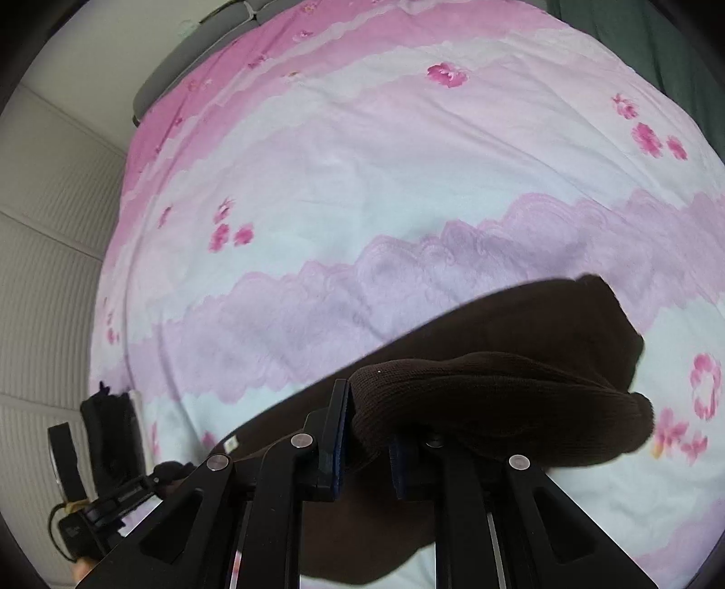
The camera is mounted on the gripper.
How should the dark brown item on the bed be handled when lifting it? Pinch a fold of it firmly and lift slowly so it doesn't slip or drag the bedding along.
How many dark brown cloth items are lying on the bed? Just one
For the spot at pixel (x=132, y=350) and the spot at pixel (x=317, y=152), which is farther from the camera? The spot at pixel (x=132, y=350).
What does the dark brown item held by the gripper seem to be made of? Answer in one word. Fabric
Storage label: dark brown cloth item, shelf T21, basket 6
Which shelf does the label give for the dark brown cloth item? The label says it goes on shelf T21.
Where along the depth axis is the bedsheet at (x=363, y=180), counting from the camera, in cm? A rough figure will do. Write numbers in words. Twenty-eight centimetres.
Could you check which is nearer to the camera, the spot at pixel (x=224, y=267) or the spot at pixel (x=507, y=331)? The spot at pixel (x=507, y=331).
Work out how far the spot at pixel (x=336, y=121) is from the camera's viewpoint. Use cm. A rough figure will do. Write numbers in words. Thirty-one centimetres.
